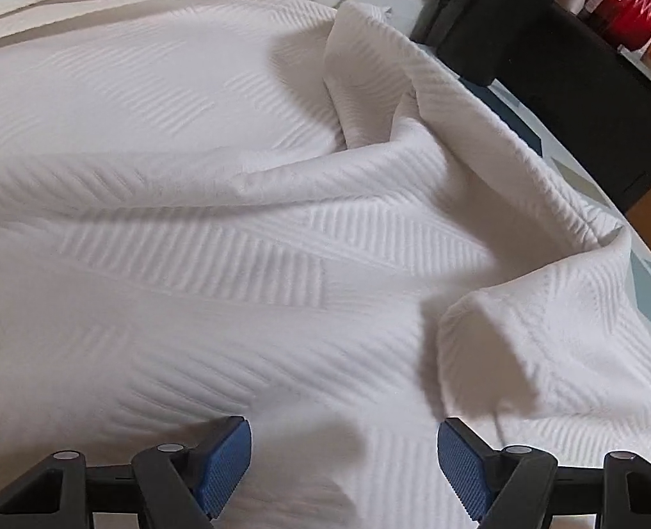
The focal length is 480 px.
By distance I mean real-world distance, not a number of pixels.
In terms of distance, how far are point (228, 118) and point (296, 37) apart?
13.9 centimetres

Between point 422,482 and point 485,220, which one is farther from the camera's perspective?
point 485,220

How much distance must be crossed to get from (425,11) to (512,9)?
105mm

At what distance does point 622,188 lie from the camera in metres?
0.52

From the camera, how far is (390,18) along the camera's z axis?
0.49m

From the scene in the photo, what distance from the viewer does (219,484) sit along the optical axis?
103 mm

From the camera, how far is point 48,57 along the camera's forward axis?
9.48 inches

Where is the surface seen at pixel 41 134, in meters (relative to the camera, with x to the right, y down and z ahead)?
(-0.140, -0.068, 0.202)

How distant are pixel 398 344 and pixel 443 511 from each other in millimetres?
70

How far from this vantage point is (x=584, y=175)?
514mm

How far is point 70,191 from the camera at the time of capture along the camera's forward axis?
154 mm

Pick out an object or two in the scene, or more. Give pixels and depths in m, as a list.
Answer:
- white textured garment (137, 222): 0.172 m

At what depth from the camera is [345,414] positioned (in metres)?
0.17

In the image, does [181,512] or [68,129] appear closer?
[181,512]

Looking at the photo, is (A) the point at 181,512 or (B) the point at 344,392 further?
(B) the point at 344,392

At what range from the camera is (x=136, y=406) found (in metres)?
0.13

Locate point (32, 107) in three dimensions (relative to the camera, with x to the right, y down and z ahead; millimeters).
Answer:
(-156, -88, 211)

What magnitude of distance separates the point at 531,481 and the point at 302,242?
0.15 m
